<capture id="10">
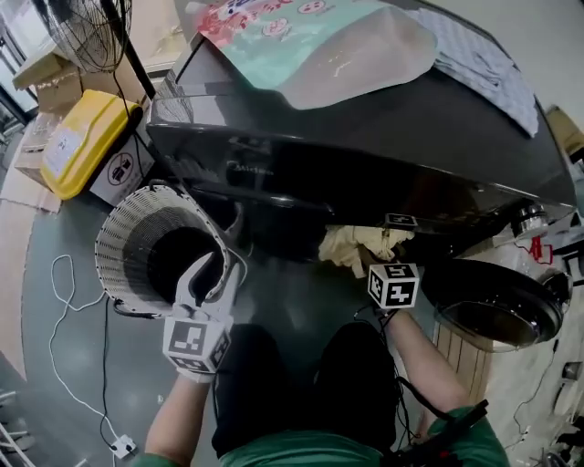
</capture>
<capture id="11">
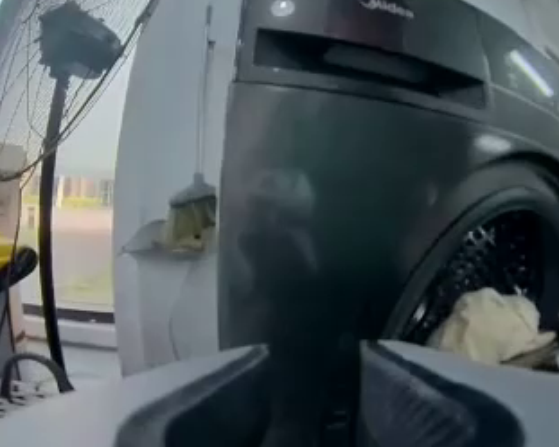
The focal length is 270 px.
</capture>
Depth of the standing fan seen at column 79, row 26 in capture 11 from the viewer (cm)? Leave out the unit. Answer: 50.1
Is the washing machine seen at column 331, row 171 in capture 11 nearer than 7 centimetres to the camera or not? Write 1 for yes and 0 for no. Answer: 0
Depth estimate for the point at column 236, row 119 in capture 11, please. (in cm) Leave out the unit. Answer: 14.9
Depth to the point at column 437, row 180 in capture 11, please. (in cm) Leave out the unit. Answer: 17.4
